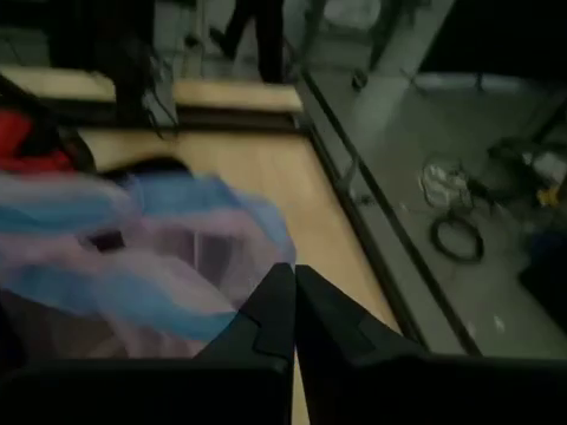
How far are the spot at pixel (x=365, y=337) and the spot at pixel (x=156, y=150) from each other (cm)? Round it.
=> About 72 centimeters.
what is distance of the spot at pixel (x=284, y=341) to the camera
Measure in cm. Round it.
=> About 6 centimeters.
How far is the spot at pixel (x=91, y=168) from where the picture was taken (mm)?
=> About 624 millimeters.
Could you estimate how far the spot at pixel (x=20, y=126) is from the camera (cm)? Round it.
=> About 56 centimeters.
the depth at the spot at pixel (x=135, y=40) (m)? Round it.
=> About 0.55 meters.
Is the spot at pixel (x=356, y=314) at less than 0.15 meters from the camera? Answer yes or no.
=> Yes.
